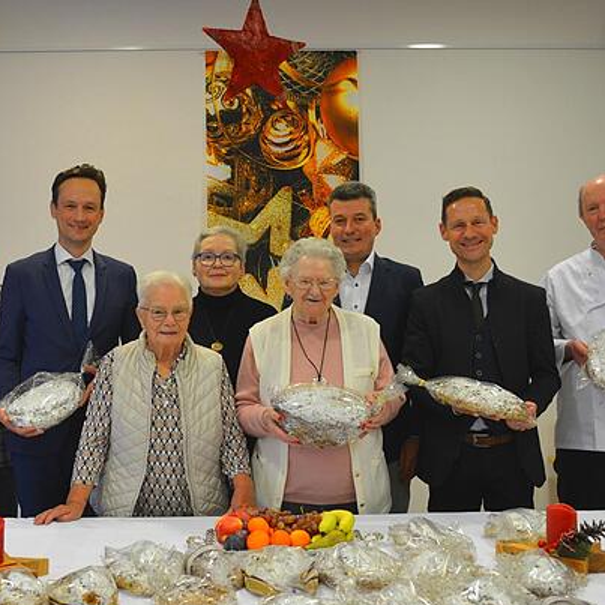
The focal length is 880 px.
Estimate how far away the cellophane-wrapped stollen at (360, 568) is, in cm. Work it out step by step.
Edges: (318, 565), (401, 565)
Actual size ≈ 20.4 cm
Size in pixels = 401 - 318 = 83 px
Distance = focal length × actual size / size in pixels = 880 × 20.4 / 83 = 216.3 cm
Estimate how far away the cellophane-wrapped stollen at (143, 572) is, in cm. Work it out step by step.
Edges: (104, 564), (185, 564)
Actual size ≈ 20.2 cm
Size in pixels = 185 - 104 = 81 px
Distance = focal length × actual size / size in pixels = 880 × 20.2 / 81 = 219.5 cm
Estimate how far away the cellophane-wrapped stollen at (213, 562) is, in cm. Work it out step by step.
Edges: (212, 529), (212, 581)
Actual size ≈ 13.3 cm
Size in pixels = 581 - 529 = 52 px
Distance = focal length × actual size / size in pixels = 880 × 13.3 / 52 = 225.1 cm
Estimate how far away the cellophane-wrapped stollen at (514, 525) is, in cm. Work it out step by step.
Edges: (485, 524), (544, 525)
Actual size ≈ 17.4 cm
Size in pixels = √((544 - 485)² + (525 - 524)²) = 59 px
Distance = focal length × actual size / size in pixels = 880 × 17.4 / 59 = 259.5 cm
